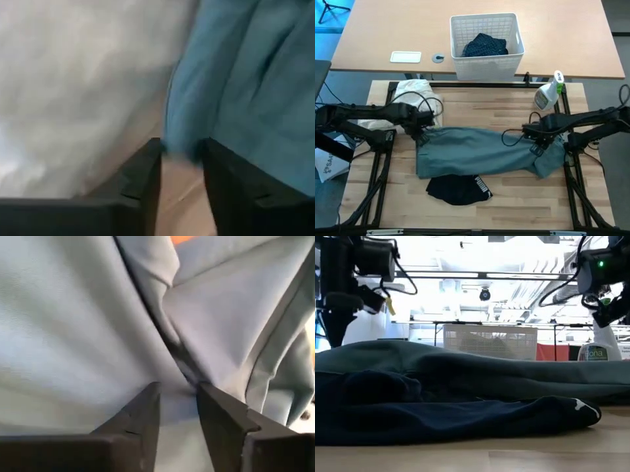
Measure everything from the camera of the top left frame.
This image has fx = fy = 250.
1. Is the white cloth seen at column 30, row 83 at a distance of less than 37 mm from the tips of the gripper fingers?
No.
